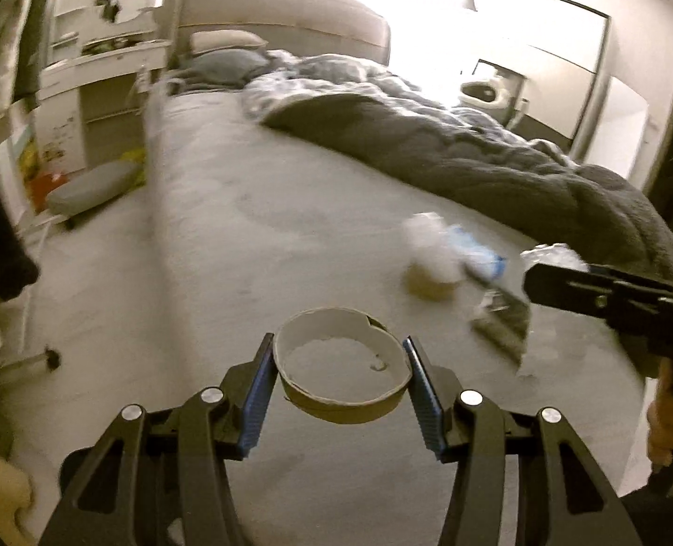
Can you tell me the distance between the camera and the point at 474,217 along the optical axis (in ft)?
1.16

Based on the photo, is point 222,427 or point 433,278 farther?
point 433,278

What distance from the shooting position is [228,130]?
1.535 feet

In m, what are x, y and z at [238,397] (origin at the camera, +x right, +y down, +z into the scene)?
(-0.029, 0.037, 0.076)

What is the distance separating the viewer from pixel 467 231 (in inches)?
12.76

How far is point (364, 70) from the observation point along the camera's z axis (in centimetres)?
127.0

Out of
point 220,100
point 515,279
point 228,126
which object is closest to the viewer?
point 515,279

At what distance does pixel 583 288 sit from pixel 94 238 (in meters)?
1.20

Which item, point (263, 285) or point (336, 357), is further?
point (263, 285)

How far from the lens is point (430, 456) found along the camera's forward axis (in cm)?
13.1

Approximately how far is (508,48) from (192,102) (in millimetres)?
2235

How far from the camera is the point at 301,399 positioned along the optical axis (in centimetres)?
9.1

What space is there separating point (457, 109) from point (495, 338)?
1307 mm

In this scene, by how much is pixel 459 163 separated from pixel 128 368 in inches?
30.33

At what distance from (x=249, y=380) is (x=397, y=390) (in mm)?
49

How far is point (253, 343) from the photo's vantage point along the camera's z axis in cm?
17.8

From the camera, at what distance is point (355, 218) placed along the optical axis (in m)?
0.30

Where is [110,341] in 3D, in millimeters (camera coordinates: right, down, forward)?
(-566, 173, 541)

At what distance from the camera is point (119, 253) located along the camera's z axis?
75.3cm

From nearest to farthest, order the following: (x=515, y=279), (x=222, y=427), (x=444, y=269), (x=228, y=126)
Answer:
(x=222, y=427) < (x=444, y=269) < (x=515, y=279) < (x=228, y=126)

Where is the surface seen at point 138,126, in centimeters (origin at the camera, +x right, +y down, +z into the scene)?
(-106.4, -77.6, 112.5)

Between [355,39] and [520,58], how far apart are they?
1.24m

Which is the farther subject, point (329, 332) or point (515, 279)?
point (515, 279)
